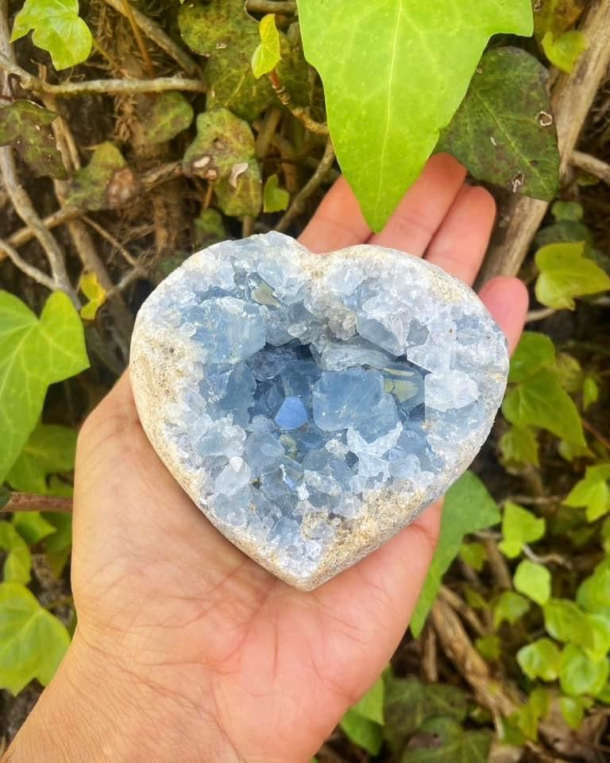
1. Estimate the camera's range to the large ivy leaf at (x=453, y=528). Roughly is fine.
about 0.36 metres
